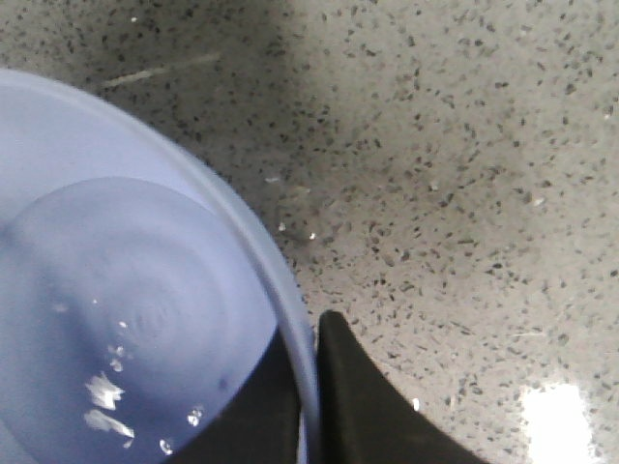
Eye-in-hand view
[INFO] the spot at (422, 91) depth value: 15.2 cm
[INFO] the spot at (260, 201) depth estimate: 16.2 cm
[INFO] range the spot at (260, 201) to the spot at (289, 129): 2.6 cm
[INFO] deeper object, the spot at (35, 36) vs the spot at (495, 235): The spot at (35, 36)
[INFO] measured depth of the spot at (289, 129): 15.9 cm
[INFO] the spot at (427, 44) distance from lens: 15.1 cm
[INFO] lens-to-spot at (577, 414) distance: 14.8 cm
